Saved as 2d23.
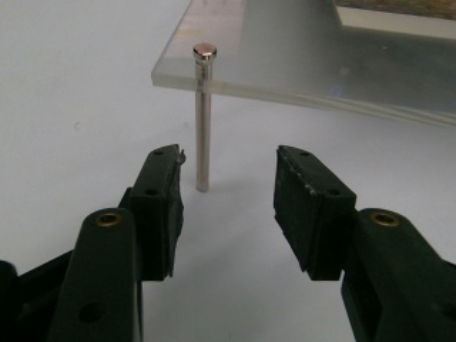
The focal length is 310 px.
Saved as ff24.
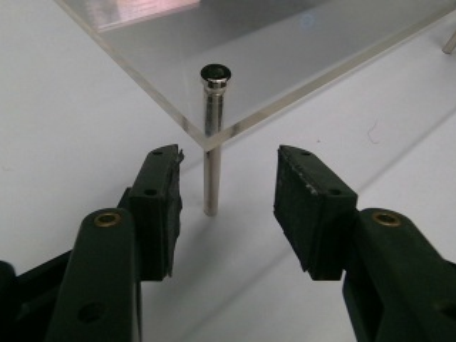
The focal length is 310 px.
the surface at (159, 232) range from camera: 0.074 m
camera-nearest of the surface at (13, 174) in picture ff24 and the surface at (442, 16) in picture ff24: the surface at (13, 174) in picture ff24
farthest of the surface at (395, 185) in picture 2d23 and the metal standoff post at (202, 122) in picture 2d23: the surface at (395, 185) in picture 2d23
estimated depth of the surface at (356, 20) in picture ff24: 0.226 m
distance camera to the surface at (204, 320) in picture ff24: 0.114 m
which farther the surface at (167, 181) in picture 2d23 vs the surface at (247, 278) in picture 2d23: the surface at (247, 278) in picture 2d23
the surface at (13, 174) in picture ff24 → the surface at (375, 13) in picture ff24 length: 0.257 m
